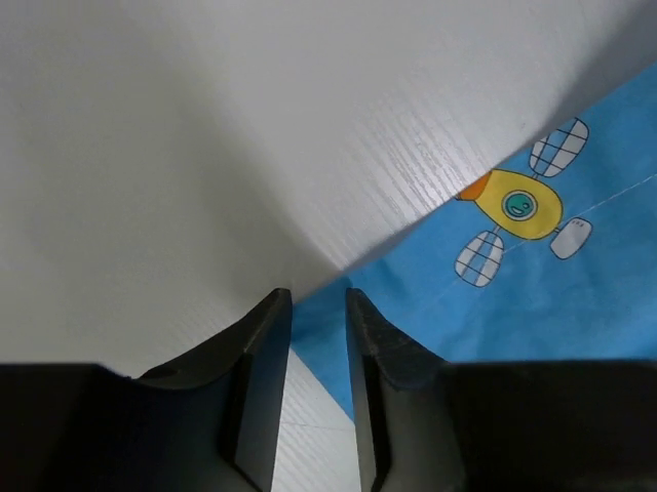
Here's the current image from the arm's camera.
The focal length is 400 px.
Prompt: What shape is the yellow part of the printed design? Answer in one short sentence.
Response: It is a rounded, egg-like shape.

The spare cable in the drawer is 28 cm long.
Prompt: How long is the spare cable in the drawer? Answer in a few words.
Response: 28 cm

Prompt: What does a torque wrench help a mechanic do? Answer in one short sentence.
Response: It helps tighten a bolt or nut to a set torque.

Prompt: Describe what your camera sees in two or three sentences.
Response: A blue cloth with a cartoon satellite-like design lies on a pale, plain surface, with one corner between two black gripper fingers. The fingers come up from the bottom of the view, and soft shadows fall across the surface.

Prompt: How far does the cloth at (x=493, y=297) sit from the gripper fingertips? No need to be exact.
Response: 68mm

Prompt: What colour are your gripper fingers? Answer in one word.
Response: Black

